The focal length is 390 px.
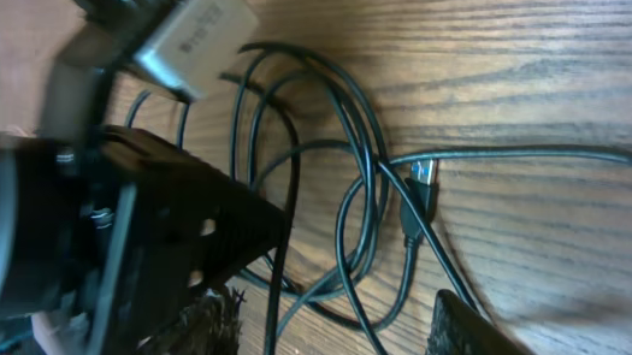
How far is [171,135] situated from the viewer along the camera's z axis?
0.346 m

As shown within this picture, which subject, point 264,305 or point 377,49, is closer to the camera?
point 377,49

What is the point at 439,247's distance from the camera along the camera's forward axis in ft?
0.615

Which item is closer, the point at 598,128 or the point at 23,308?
the point at 23,308

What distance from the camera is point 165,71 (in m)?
0.125

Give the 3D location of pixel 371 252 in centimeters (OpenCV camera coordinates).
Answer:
(3.1, 4.1, 21.7)

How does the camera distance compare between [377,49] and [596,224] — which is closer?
[596,224]

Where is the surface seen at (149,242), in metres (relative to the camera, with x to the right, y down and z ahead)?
(-0.048, 0.019, 0.116)

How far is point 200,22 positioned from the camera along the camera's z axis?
127mm

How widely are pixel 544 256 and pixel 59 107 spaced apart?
0.642 ft

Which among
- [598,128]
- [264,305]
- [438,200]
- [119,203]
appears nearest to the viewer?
[119,203]

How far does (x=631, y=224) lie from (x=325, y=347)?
0.621ft

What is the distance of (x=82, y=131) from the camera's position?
0.410ft

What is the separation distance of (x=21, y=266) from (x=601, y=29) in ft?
0.666

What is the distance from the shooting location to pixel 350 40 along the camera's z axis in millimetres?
208

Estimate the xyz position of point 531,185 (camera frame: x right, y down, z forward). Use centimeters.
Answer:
(9.2, 0.4, 16.0)

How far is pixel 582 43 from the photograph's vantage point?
140mm

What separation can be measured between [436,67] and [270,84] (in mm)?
114

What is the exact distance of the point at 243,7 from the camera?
13.6 centimetres

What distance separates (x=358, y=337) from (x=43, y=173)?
0.620 feet

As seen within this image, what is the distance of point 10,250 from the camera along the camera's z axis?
10.9 centimetres

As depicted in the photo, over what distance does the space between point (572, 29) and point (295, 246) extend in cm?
19.5

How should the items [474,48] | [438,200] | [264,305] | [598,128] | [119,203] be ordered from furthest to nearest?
[264,305] → [438,200] → [474,48] → [598,128] → [119,203]
